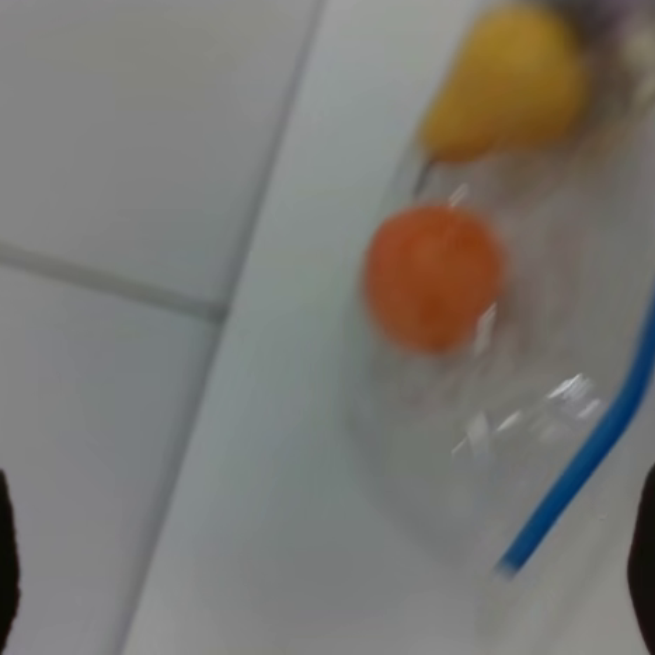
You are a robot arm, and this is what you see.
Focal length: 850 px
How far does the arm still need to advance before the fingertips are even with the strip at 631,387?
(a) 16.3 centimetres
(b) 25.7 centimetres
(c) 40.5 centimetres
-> b
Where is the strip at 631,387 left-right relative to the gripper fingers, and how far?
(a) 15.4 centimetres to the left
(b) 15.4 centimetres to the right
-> b
